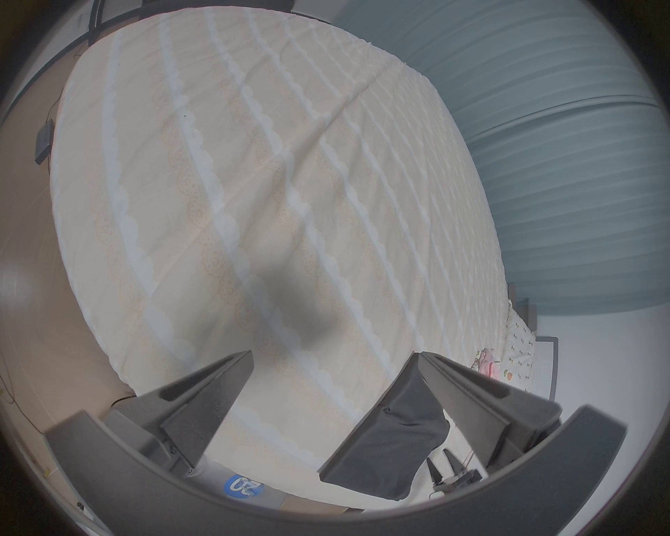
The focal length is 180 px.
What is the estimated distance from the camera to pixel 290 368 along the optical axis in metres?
0.150

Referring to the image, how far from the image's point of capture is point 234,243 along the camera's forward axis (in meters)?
0.133

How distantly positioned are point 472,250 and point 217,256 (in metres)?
0.642

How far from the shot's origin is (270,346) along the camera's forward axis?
143 mm

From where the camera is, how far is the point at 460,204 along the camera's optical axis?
466mm

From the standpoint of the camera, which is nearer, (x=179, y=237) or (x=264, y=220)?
(x=179, y=237)

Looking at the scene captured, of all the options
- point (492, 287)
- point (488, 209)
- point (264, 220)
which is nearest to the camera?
point (264, 220)

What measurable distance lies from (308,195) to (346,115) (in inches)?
6.70

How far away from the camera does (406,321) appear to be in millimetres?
254

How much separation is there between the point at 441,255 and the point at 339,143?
11.35 inches

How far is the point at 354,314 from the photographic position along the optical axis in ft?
0.654

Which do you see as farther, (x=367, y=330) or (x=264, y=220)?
(x=367, y=330)

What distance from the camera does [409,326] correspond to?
0.258 meters

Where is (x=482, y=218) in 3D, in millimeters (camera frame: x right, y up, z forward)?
(674, 223, 661)

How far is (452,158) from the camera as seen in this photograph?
0.506m

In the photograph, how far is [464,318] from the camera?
0.406 metres

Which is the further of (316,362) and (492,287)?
(492,287)

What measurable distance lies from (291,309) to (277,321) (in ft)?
0.054

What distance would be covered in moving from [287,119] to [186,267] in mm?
192

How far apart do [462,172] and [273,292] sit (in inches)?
31.43

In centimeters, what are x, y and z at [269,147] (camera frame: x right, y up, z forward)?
(-6.6, 12.3, 15.8)

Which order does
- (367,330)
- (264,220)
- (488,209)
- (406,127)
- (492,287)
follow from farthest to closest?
1. (488,209)
2. (492,287)
3. (406,127)
4. (367,330)
5. (264,220)

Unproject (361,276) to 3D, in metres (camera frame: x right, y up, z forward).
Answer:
(0.033, -0.010, 0.210)
